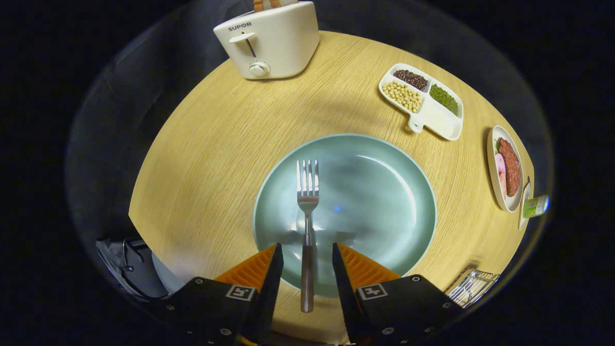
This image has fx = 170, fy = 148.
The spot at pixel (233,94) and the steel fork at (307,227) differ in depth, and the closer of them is the steel fork at (307,227).
